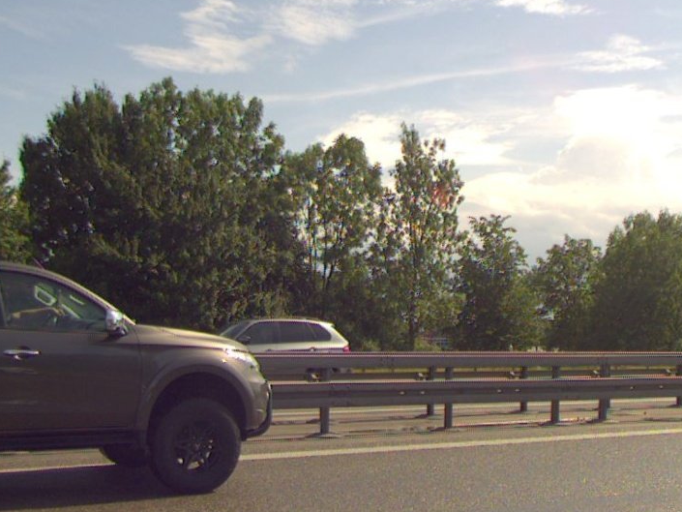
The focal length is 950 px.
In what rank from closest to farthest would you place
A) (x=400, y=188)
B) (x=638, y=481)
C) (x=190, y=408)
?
1. (x=190, y=408)
2. (x=638, y=481)
3. (x=400, y=188)

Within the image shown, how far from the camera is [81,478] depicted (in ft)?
26.7

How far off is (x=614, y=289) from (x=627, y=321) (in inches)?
74.5

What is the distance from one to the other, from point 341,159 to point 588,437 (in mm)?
33390

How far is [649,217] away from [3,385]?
163 feet

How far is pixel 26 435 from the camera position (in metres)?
7.33

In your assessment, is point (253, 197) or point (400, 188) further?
point (400, 188)

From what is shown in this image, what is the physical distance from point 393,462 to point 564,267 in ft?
185

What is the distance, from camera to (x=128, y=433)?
764 cm

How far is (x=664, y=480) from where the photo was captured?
859 centimetres

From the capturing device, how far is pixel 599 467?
9192mm

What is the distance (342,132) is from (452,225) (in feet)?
21.7

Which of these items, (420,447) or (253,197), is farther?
(253,197)

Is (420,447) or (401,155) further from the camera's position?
(401,155)

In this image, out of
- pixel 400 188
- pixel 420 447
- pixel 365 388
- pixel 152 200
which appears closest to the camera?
pixel 420 447

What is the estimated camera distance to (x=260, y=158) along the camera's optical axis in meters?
40.7

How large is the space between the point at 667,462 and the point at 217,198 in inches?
1207

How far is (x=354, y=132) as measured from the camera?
147 feet

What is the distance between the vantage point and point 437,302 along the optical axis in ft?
153

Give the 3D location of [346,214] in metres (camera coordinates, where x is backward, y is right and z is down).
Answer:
(-48.42, 0.28, -2.01)

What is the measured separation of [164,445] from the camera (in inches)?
305

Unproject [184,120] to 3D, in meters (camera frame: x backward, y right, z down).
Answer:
(-40.54, -6.62, -5.46)

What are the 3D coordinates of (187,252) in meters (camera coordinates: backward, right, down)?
(-35.42, -5.73, -0.14)
